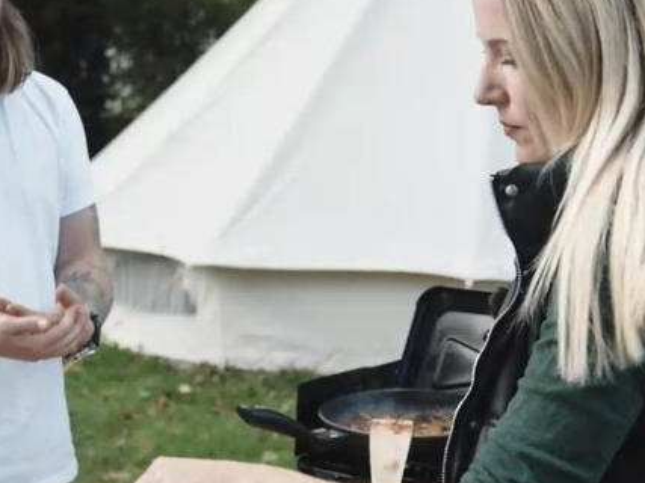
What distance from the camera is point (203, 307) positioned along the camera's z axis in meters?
8.11

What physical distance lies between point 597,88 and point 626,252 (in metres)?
0.23

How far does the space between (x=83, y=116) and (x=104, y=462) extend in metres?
7.79

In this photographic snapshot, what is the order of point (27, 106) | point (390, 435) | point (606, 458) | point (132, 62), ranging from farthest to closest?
point (132, 62) > point (27, 106) > point (390, 435) > point (606, 458)

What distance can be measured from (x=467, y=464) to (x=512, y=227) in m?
0.30

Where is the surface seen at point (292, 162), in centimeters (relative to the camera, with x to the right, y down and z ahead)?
(-16, -42, 786)

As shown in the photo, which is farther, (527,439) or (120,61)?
(120,61)

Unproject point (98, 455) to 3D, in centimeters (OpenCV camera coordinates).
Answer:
(-102, 97, 661)

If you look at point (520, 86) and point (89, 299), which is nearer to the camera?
point (520, 86)

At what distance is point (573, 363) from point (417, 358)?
5.32 ft

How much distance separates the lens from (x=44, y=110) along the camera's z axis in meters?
3.15

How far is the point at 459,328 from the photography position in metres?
3.17

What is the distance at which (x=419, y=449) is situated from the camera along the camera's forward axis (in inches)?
103

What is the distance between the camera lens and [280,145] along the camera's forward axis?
7905 mm

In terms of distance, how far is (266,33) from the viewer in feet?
28.1

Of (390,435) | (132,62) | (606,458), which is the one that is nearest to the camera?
(606,458)

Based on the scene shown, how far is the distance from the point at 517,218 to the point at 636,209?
0.51 ft

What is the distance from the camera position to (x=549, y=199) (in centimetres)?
169

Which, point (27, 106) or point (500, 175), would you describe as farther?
point (27, 106)

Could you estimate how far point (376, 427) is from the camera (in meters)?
2.67

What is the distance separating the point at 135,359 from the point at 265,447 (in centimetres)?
179

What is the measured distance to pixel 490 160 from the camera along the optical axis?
297 inches

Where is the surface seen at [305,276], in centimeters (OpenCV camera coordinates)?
(-9, 19, 781)
